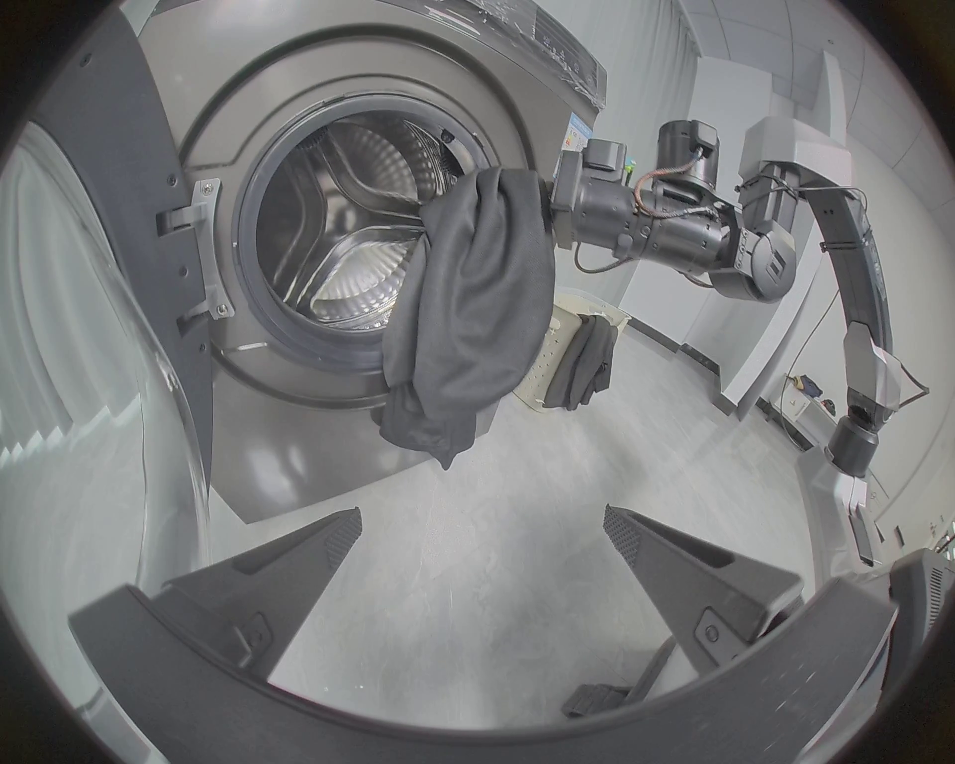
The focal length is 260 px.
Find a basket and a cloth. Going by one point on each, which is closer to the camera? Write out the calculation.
Basket: pixel (572, 303), depth ≈ 98.7 cm
Cloth: pixel (582, 375), depth ≈ 67.5 cm
Comparison: 67.5 < 98.7
Closer to the camera: cloth
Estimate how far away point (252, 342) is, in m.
0.225
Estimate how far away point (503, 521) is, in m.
0.520
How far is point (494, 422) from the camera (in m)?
0.774
